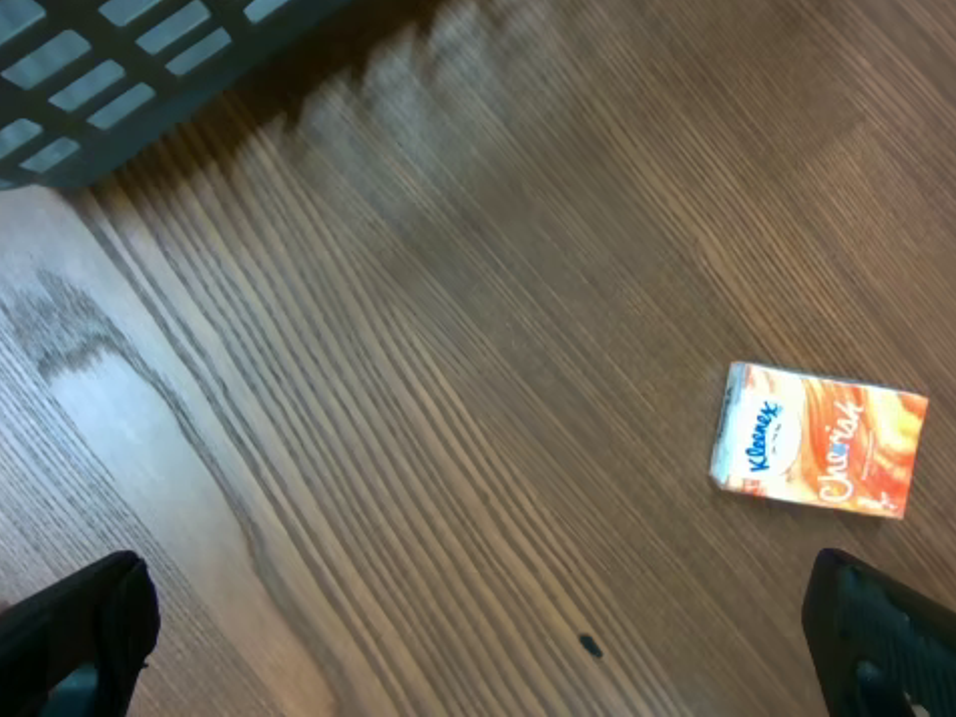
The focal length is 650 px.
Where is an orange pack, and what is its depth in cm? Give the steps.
Location: (816, 436)
Edge pixels: (722, 424), (914, 458)
Size in the image = √((914 − 722)² + (458 − 424)²) = 195 px
True size ≈ 7.4 cm
Depth = focal length × true size / size in the image = 650 × 7.4 / 195 = 24.7 cm
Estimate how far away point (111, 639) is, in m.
0.085
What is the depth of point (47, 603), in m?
0.075
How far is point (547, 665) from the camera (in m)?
0.287
